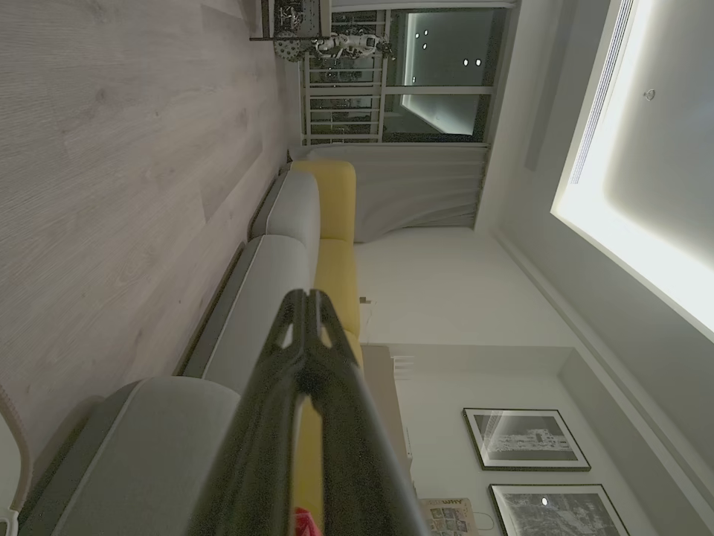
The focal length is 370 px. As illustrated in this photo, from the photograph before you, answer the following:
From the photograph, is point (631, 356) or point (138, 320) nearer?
point (138, 320)

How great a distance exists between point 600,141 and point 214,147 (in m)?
3.164

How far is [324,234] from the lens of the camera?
3253mm

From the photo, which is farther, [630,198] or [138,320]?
[630,198]

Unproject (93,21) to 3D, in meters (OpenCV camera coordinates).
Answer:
(-0.545, -0.513, 0.665)

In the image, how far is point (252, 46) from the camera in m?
2.023

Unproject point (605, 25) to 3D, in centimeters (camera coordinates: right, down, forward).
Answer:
(192.2, -187.8, 287.2)

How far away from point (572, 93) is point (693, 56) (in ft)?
3.485

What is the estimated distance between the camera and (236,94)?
173.4 cm

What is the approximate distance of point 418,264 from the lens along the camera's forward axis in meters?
3.708

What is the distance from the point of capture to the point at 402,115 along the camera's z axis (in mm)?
3916

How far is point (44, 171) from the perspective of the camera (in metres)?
0.562

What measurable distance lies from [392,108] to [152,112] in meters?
3.326

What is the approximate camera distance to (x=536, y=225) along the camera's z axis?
12.780 ft

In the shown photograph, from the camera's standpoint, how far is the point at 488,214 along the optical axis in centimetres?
435.9

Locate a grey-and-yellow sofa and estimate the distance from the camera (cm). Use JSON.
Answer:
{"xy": [296, 223], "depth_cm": 203.9}

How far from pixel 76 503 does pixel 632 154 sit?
3671mm

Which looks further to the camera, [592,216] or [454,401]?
[592,216]
